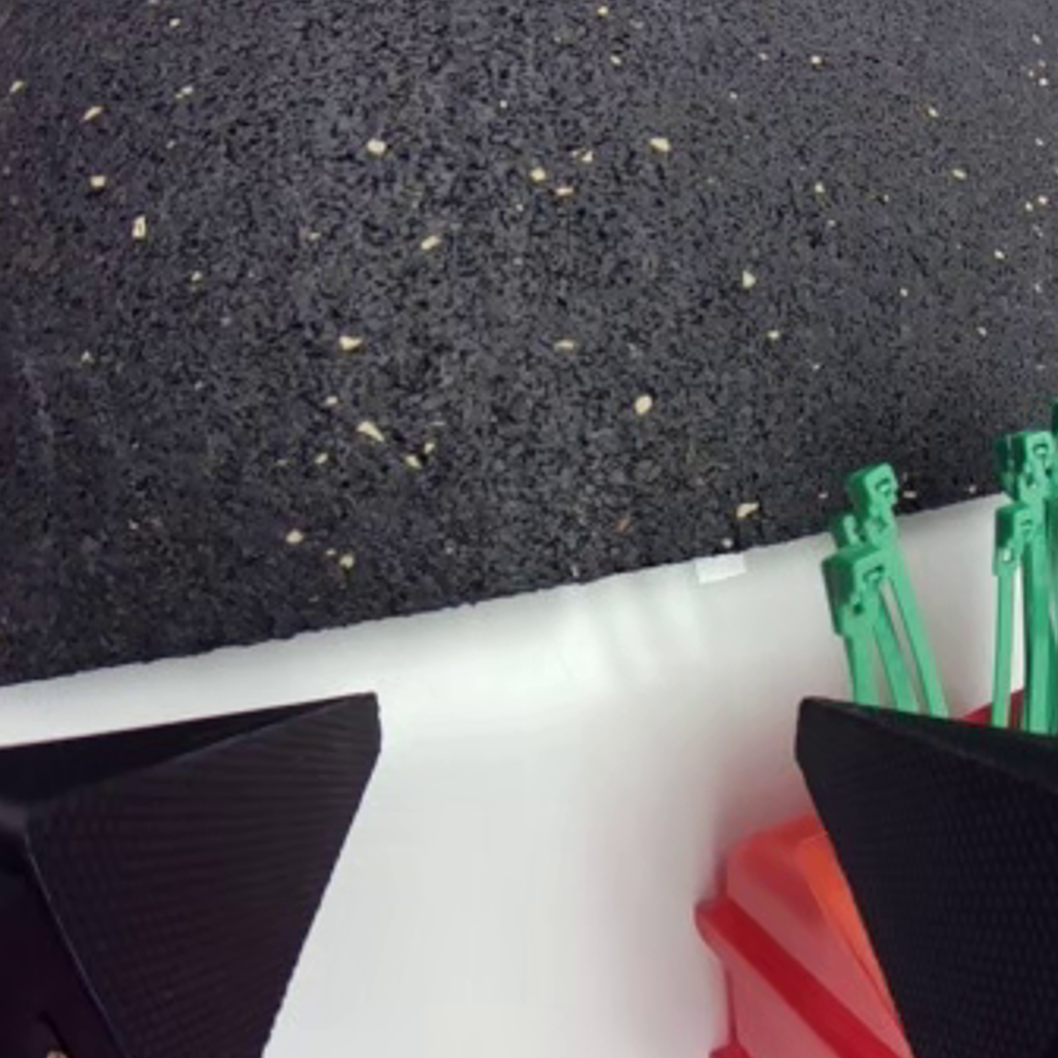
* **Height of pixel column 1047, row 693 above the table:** 77 mm
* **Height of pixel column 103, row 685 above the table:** 0 mm
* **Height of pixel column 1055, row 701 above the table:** 76 mm
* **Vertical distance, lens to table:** 171 mm
